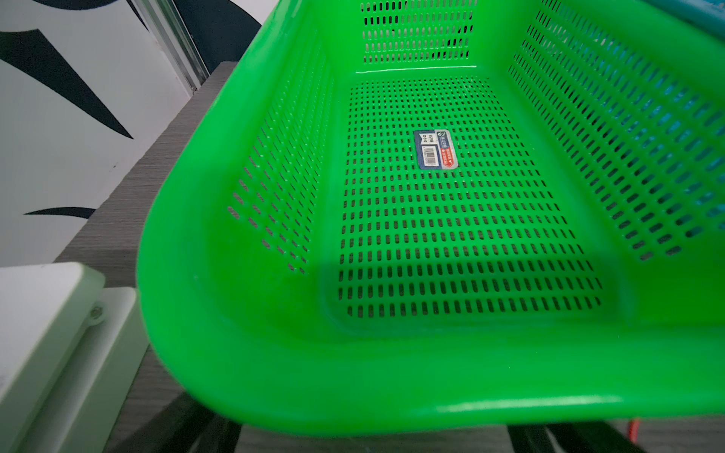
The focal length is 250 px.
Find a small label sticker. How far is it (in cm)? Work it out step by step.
Location: (436, 156)
Endpoints: (416, 151), (454, 148)
Size in the image = √((454 − 416)² + (151 − 148)²) = 38 px
True size ≈ 3.4 cm
Distance = focal length × true size / size in the image = 250 × 3.4 / 38 = 22.4 cm
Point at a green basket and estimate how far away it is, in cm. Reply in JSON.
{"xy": [363, 295], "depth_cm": 15.4}
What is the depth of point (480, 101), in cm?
28.0
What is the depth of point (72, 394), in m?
0.11
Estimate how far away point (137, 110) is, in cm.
32.0
